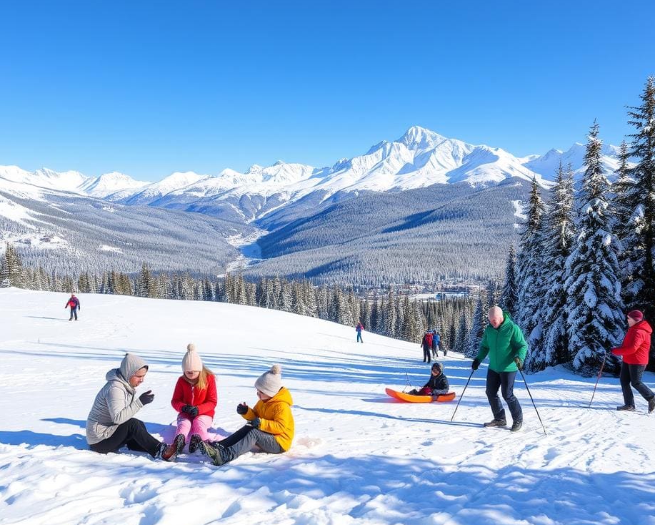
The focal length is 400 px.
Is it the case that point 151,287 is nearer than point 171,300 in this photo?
No

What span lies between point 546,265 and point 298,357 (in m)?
15.2

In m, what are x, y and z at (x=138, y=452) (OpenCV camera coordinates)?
(-2.61, 2.63, 5.58)

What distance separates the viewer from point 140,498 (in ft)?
13.6

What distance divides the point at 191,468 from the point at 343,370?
12.0 meters

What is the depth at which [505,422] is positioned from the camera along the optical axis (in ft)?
24.4

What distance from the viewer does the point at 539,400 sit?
10326 mm

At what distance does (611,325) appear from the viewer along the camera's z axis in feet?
56.4

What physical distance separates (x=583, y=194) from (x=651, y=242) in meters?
3.41

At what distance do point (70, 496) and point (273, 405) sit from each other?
8.07 ft

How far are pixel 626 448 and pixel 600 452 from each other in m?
0.61

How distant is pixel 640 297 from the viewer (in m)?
17.0

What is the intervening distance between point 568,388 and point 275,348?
14288mm

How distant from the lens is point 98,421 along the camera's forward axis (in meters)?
5.37

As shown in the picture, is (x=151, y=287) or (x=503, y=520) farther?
(x=151, y=287)

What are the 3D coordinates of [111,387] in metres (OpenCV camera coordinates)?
(-2.84, 1.65, 5.32)

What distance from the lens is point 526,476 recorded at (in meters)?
5.04

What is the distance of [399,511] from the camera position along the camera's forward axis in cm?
408

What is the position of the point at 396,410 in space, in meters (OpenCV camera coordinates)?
(1.56, 3.35, 9.11)

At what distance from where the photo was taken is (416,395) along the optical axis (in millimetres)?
10171

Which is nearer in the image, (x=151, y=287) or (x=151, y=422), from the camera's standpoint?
(x=151, y=422)

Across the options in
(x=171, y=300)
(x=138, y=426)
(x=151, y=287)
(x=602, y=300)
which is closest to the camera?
(x=138, y=426)

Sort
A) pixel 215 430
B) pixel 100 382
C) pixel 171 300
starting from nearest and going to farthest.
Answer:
pixel 215 430
pixel 100 382
pixel 171 300
